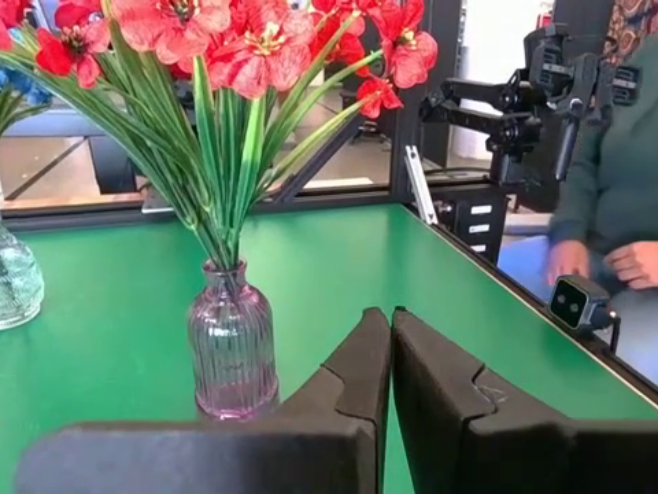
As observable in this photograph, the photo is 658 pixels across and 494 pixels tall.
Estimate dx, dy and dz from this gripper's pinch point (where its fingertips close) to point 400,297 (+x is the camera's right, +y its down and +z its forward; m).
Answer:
(0.069, 0.038, 0.405)

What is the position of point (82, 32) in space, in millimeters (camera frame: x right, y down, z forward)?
(-99, -87, 183)

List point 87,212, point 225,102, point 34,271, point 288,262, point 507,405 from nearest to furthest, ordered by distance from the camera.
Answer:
point 507,405, point 225,102, point 34,271, point 288,262, point 87,212

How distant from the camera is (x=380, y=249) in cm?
63.6

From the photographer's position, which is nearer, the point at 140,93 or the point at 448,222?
the point at 140,93

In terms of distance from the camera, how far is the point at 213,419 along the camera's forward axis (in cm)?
33.1

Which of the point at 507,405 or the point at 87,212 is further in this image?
the point at 87,212

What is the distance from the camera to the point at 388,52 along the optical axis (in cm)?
18.6

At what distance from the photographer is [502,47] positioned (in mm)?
3422

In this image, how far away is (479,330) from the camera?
45.3cm

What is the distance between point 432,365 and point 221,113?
0.185 meters

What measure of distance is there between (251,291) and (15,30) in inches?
7.34

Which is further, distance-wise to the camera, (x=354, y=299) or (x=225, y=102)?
(x=354, y=299)

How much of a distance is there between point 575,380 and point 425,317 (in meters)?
0.153

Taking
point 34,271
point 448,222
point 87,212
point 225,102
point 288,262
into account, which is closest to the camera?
point 225,102

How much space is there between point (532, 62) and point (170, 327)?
0.662 meters

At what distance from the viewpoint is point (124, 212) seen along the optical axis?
0.737 metres

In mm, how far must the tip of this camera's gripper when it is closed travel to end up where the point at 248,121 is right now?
157

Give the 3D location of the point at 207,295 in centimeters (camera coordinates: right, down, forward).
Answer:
(-8.2, 3.3, 30.5)

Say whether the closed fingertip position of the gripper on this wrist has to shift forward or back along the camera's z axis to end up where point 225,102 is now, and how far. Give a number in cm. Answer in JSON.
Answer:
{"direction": "forward", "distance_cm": 11.0}

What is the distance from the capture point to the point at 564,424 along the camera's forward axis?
0.034 metres

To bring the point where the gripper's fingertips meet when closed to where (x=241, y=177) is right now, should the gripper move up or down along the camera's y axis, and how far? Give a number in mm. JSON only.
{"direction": "up", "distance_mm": 58}

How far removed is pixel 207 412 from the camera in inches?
13.05

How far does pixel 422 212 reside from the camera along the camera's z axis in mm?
744

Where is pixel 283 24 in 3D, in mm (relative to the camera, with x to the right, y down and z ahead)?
(-17, -84, 169)

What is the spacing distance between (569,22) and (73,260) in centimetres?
287.2

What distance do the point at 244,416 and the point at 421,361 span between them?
27.9 cm
